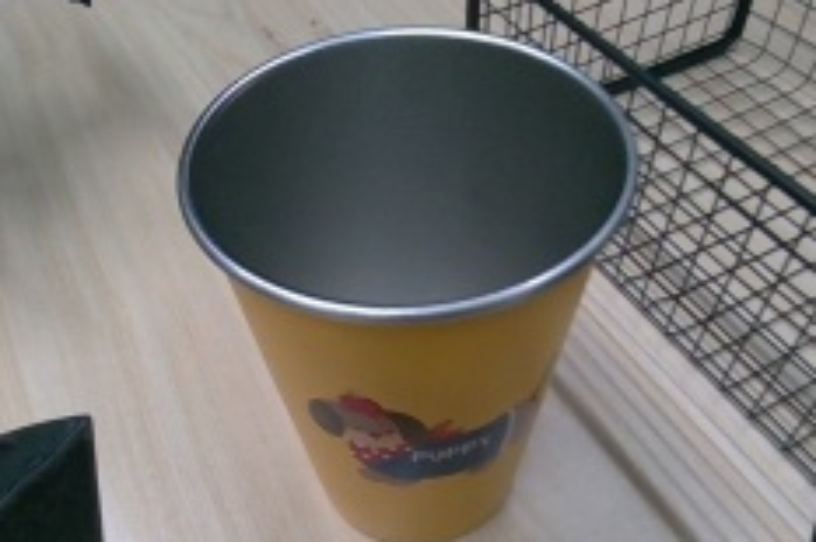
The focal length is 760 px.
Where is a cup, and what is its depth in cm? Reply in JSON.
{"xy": [408, 173], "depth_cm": 19.1}
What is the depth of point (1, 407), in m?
0.25
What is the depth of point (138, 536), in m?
0.22
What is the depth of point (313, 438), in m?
0.18
